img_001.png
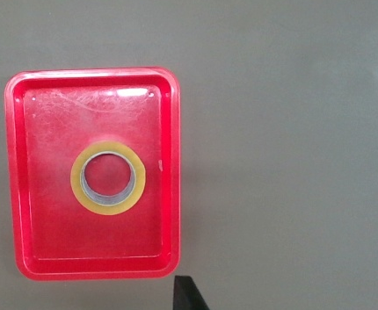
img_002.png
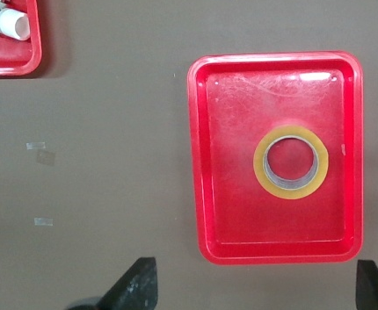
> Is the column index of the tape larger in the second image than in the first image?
yes
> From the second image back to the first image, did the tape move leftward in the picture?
yes
